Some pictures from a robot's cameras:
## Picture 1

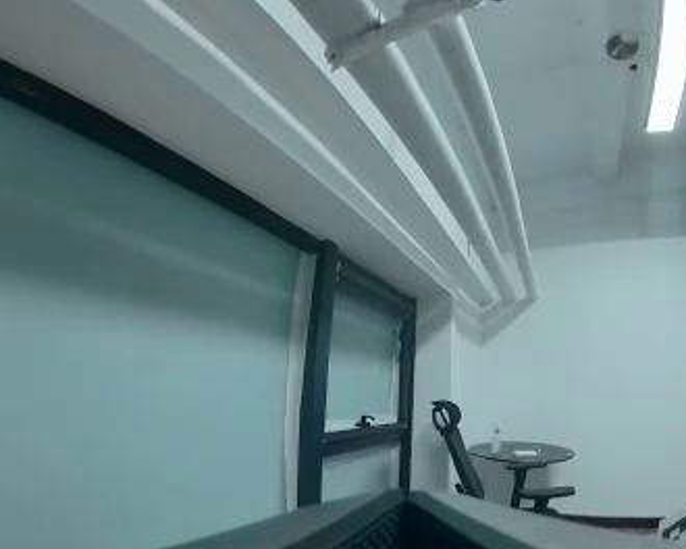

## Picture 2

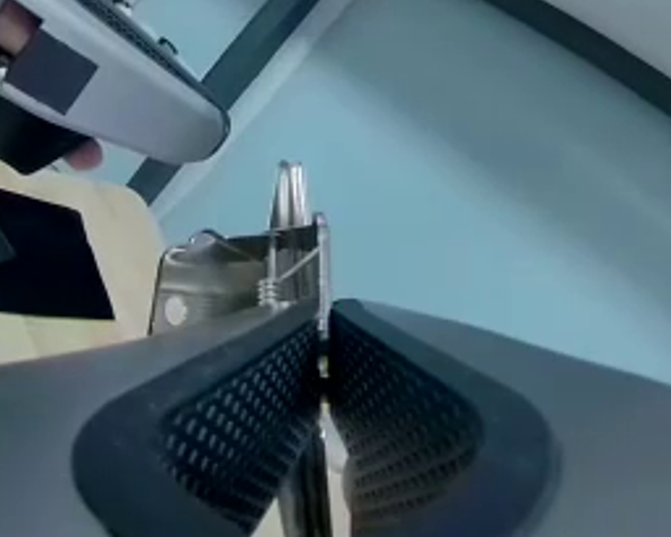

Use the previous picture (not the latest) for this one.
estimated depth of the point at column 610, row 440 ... 1.6 m.
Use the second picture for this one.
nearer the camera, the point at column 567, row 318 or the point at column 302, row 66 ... The point at column 567, row 318.
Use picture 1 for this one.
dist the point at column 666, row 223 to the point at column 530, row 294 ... 1.5 m.
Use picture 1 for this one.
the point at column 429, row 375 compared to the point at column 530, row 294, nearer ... The point at column 429, row 375.
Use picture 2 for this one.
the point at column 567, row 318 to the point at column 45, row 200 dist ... 1.1 m.
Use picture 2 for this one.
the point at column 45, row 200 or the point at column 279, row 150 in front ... The point at column 45, row 200.
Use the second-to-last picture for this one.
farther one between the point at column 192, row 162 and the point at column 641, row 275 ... The point at column 641, row 275.
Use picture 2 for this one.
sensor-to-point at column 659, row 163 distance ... 0.8 m.
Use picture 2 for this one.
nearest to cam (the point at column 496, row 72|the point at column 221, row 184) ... The point at column 496, row 72.
